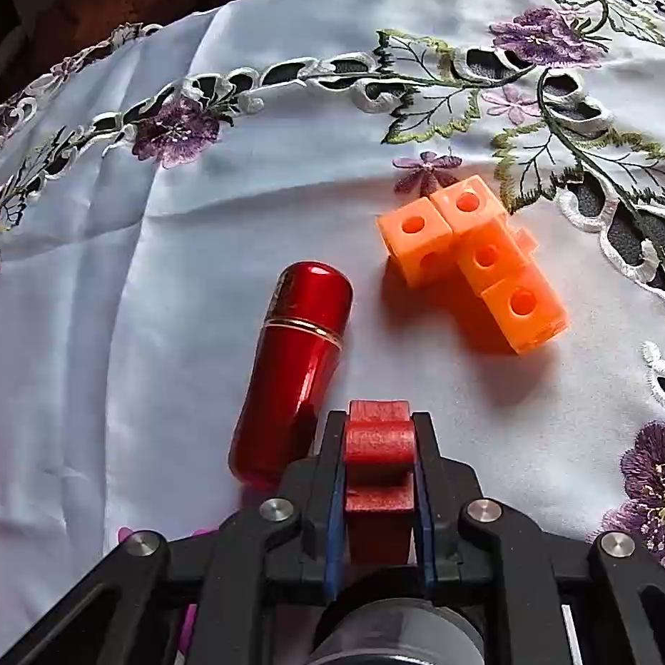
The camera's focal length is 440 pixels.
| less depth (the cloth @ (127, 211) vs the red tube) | The red tube. |
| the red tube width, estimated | 2.3 centimeters. |
